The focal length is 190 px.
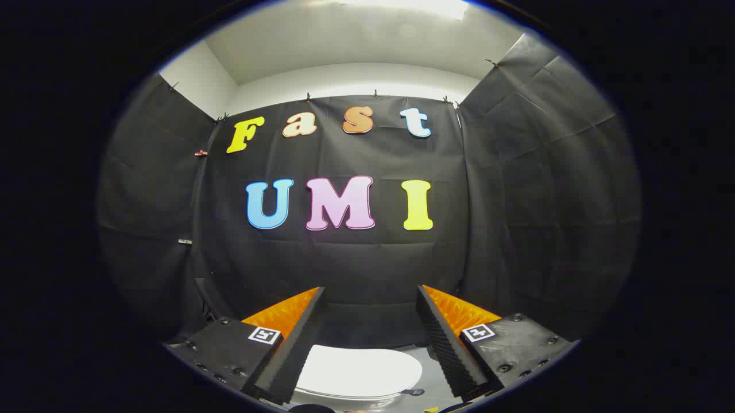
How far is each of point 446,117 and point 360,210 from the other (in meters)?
1.061

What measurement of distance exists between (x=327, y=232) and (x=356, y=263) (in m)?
0.238

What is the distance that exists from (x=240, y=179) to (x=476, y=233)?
152.0 cm

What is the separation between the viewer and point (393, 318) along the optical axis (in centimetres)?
89.9

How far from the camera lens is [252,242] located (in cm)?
94.7

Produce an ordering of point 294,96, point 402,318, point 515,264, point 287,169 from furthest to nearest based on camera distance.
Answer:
point 294,96 > point 287,169 > point 402,318 > point 515,264

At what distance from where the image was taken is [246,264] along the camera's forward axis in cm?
92.9

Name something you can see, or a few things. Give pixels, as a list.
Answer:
- white ceiling [356,40]
- white toilet lid [359,370]

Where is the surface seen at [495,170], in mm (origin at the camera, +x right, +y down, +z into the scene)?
(680, -280, 864)

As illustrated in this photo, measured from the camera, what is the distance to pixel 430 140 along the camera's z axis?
3.744 feet

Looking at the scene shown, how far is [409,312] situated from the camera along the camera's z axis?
35.72 inches

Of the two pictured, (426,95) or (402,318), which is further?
(426,95)

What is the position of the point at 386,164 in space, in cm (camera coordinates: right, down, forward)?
(7.6, -33.7, 106.6)

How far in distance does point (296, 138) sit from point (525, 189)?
136.8 centimetres

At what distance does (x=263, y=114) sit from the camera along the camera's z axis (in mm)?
1127

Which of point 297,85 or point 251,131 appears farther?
point 297,85

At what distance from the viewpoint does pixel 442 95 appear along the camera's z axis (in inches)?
50.78

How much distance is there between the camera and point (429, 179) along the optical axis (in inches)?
41.53
